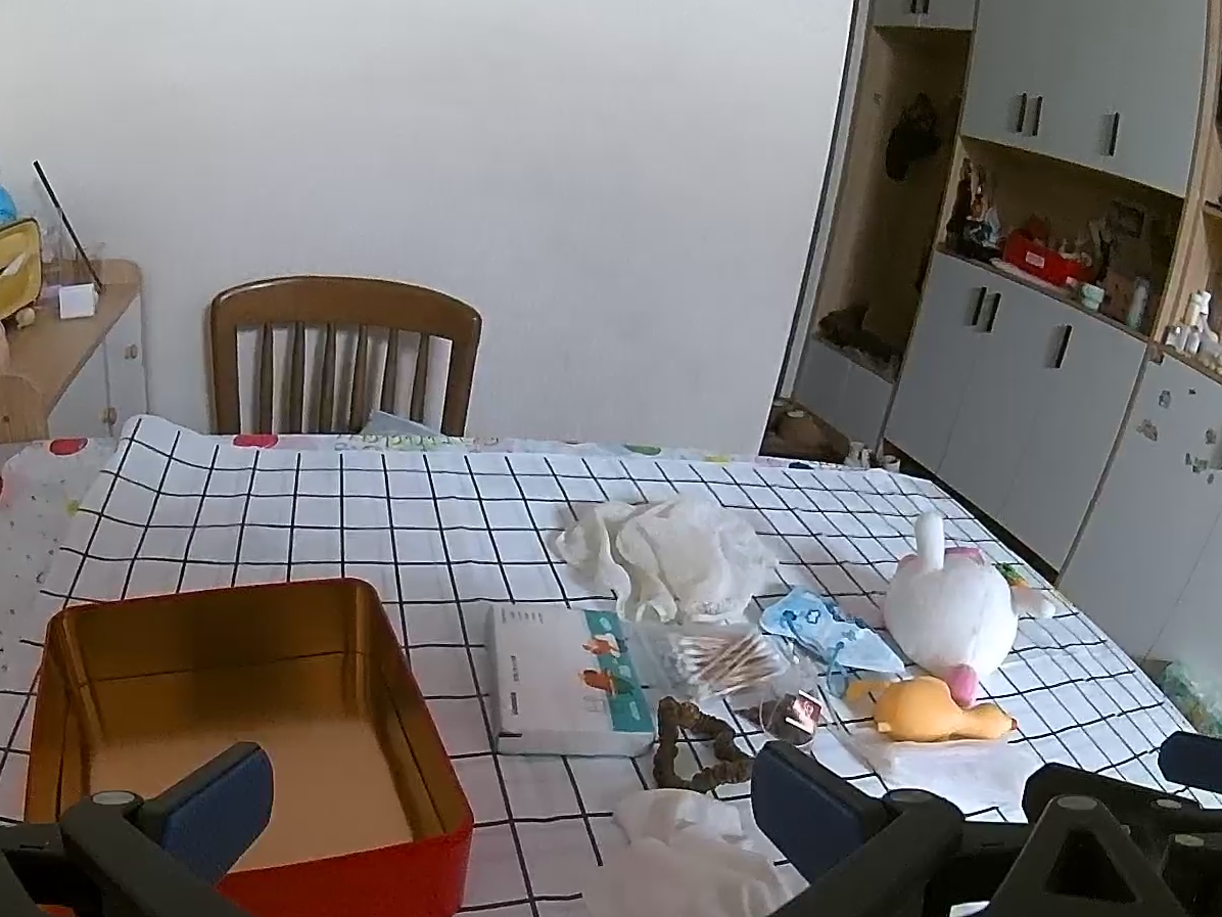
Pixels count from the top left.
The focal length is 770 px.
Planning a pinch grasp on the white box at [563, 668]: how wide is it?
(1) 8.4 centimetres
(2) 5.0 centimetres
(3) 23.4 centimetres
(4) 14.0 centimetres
(1)
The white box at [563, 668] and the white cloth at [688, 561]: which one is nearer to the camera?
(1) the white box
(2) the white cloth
(1)
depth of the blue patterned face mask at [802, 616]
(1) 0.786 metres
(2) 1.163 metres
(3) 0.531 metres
(3)
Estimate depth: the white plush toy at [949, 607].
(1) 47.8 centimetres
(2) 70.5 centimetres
(1)
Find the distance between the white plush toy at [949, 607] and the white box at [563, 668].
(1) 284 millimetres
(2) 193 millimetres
(1)
